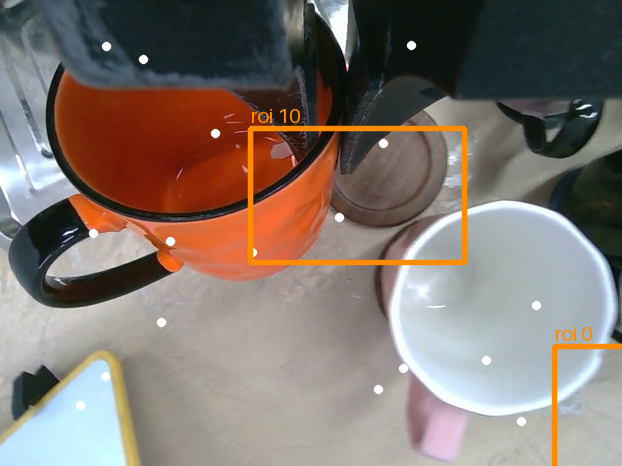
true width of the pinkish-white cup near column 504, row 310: 84 mm
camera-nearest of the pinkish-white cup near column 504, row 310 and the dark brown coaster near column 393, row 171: the pinkish-white cup
